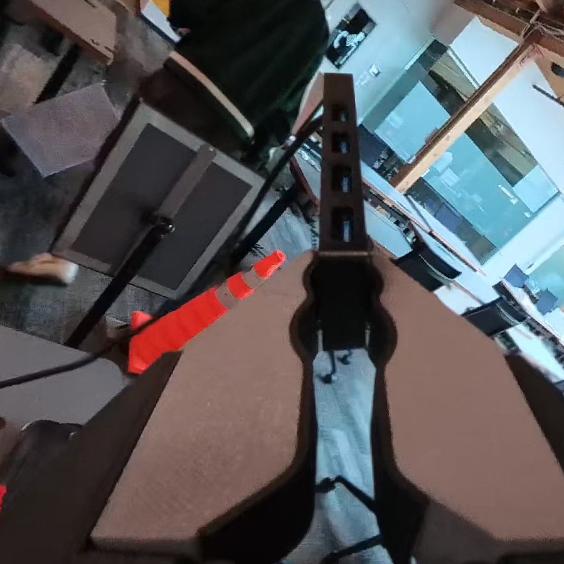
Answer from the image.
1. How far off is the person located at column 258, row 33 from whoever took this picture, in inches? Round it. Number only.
67
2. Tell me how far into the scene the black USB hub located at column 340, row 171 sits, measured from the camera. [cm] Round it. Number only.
14
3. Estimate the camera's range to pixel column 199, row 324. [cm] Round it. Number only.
197
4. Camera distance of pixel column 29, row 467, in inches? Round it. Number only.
25
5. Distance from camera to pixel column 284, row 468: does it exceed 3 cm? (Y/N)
Y
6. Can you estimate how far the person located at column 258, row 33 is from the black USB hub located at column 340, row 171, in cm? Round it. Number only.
174
